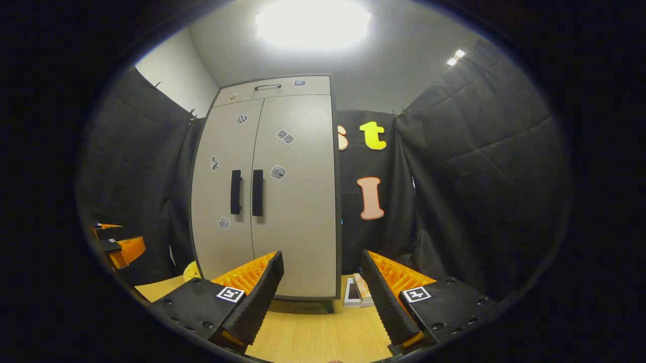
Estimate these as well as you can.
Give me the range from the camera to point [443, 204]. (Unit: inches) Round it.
about 26in

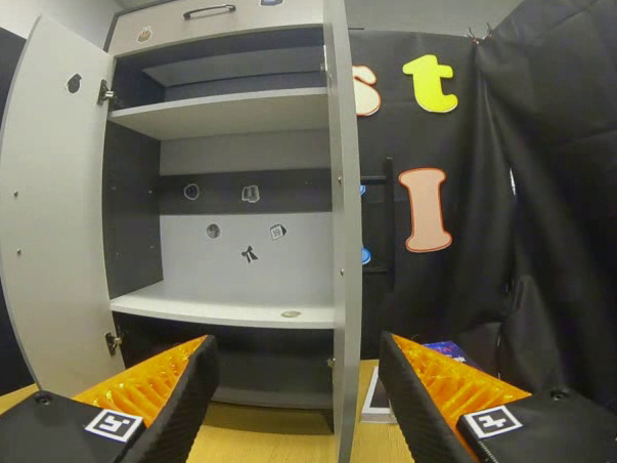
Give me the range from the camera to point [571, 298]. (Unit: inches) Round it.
about 27in

